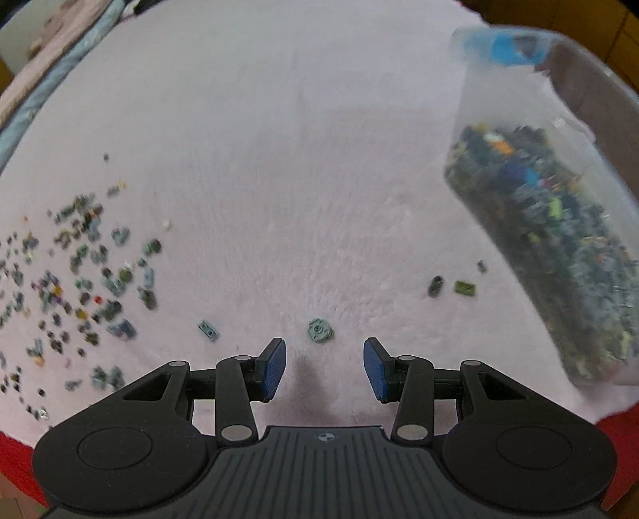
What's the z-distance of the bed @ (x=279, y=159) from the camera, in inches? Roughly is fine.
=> 11 in
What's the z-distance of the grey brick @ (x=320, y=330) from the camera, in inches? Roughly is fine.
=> 9 in
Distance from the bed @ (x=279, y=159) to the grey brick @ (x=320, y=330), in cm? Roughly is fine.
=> 18 cm
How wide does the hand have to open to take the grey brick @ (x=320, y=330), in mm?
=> 18 mm
